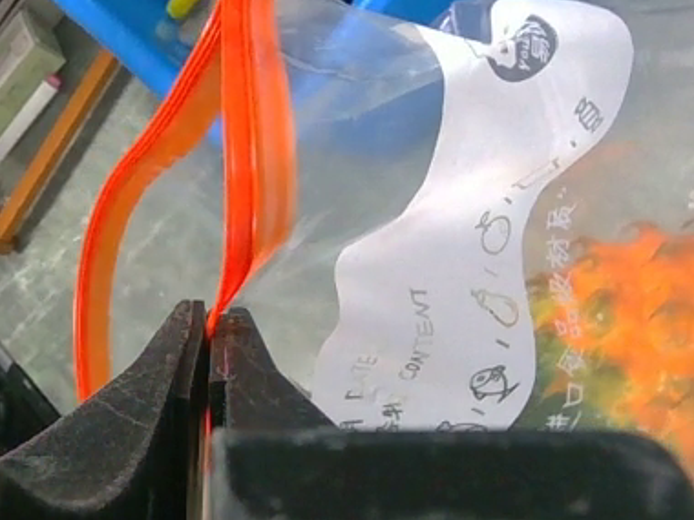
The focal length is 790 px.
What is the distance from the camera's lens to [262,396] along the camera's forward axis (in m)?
0.10

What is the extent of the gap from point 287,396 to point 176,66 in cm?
31.8

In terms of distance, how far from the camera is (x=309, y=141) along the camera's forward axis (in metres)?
0.15

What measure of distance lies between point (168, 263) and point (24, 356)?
0.16 m

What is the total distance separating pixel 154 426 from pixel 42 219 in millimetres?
572

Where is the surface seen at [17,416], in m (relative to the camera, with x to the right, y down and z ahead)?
(-0.242, 0.115, 0.559)

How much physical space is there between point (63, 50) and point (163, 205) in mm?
181

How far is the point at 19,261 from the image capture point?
62.0cm

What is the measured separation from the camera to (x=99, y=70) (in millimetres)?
586

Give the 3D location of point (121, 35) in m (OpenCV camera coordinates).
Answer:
(-0.122, -0.121, 0.409)

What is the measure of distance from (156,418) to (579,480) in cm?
6.6

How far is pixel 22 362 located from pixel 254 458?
23.98 inches

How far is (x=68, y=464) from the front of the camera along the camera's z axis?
78 millimetres

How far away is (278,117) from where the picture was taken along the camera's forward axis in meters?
0.14

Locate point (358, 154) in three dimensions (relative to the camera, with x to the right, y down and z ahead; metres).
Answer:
(0.002, -0.021, 0.154)

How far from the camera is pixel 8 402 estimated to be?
56.4 cm

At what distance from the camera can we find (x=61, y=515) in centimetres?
4.4

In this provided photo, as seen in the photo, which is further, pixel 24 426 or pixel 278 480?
pixel 24 426

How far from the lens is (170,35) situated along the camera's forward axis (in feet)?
1.64

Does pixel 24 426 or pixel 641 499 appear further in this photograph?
pixel 24 426
